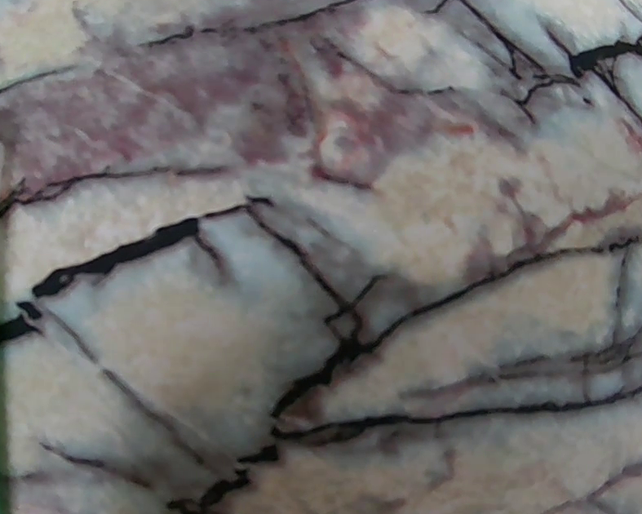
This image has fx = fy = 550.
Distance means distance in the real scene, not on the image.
Based on this photo, what's the distance between pixel (609, 84) and pixel (544, 465)?
Answer: Approximately 8.6 centimetres.
What distance is pixel (318, 130) from the camera at?
Answer: Approximately 10.5 centimetres.
What's the distance from my viewpoint to pixel (609, 84)?
Answer: Approximately 11.1 centimetres.
Give me the depth of pixel (334, 472).
Answer: Approximately 9.7 centimetres.
How far back from the lens is pixel (418, 0)?
Answer: Approximately 11.1 centimetres.
depth from camera for pixel (212, 262)
Answer: Approximately 10.1 centimetres.
What's the z-distance of pixel (544, 465) from the camera?
Answer: Approximately 9.9 centimetres.
